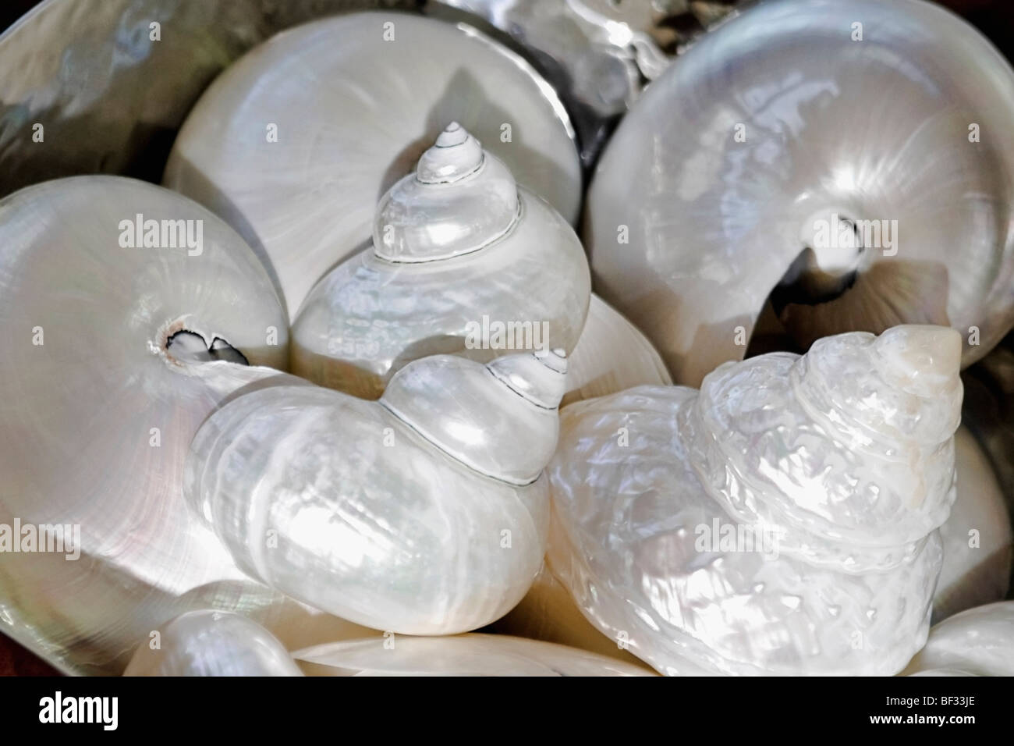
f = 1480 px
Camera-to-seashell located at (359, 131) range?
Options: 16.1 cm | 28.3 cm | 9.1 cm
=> 28.3 cm
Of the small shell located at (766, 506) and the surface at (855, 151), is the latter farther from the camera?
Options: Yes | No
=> Yes
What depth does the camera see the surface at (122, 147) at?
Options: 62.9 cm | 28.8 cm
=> 28.8 cm
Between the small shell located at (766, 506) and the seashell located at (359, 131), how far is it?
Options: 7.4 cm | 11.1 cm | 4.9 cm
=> 11.1 cm
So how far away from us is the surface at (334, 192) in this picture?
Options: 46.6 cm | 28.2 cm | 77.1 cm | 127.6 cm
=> 28.2 cm
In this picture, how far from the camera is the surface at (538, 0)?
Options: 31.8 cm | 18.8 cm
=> 31.8 cm
